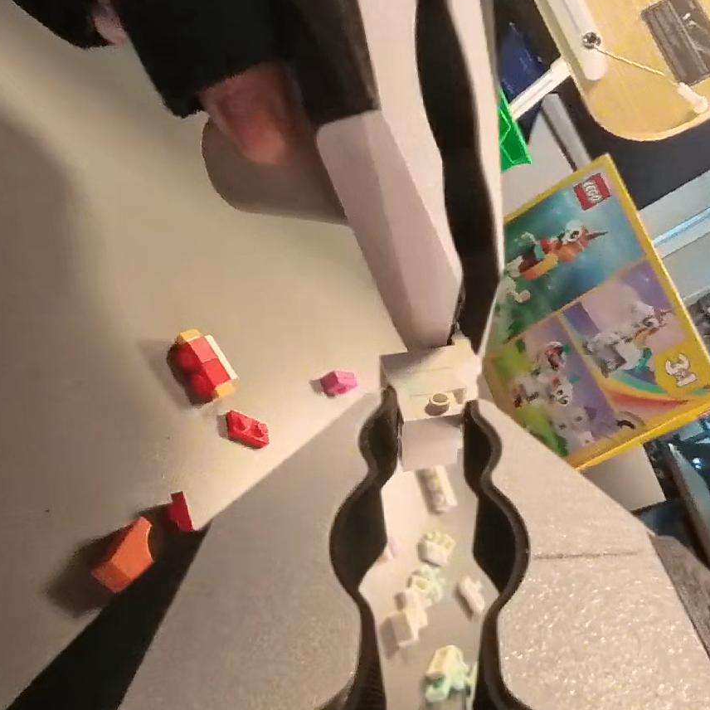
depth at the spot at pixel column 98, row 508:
6.6 in
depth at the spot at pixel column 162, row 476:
7.5 in
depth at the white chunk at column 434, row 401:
5.8 in
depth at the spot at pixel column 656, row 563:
3.2 in
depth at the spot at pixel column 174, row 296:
9.4 in
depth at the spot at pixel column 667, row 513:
155.9 in
